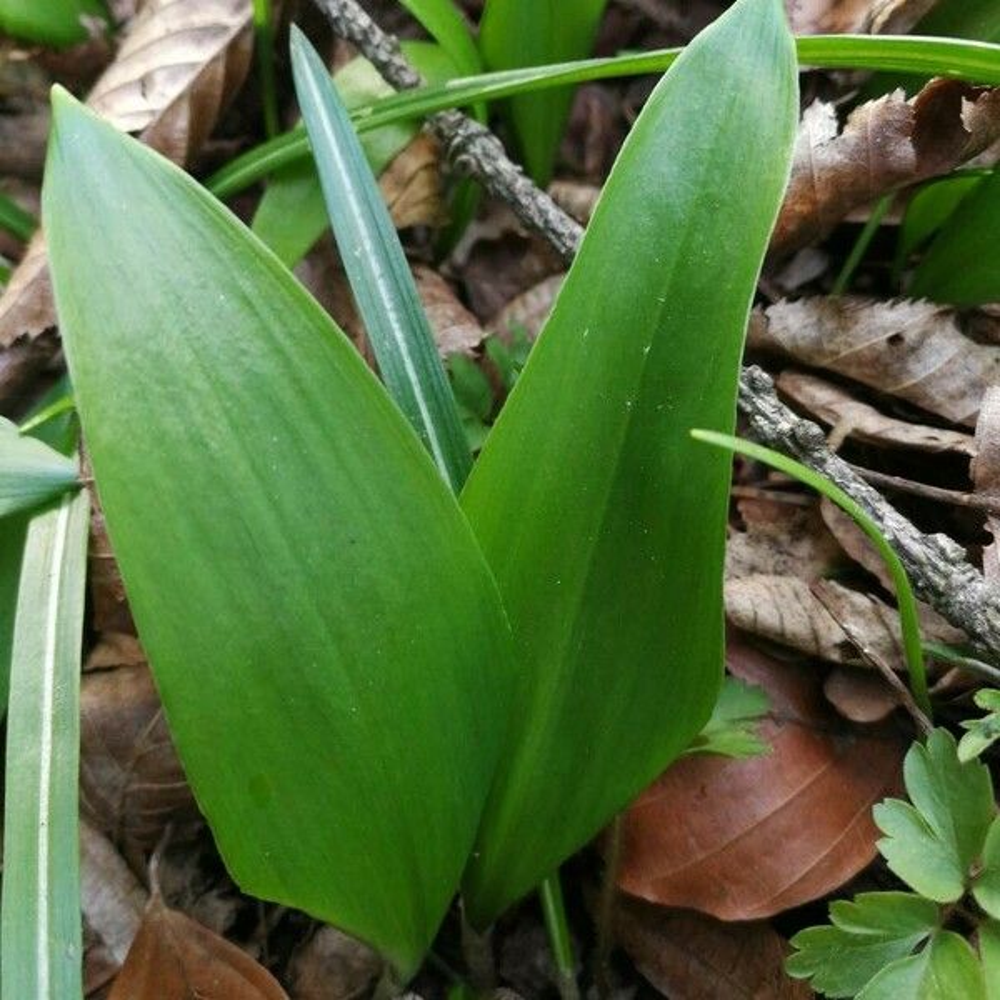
How wide is the broad green leaf near (277,552), for grasping purposes in centimeters? 4.8
How wide is the dry brown leaf near (765,807), for grasping purposes in centimeters? 4.8
Okay, and how long is the broad green leaf near (277,552) in centimeters? 13.4
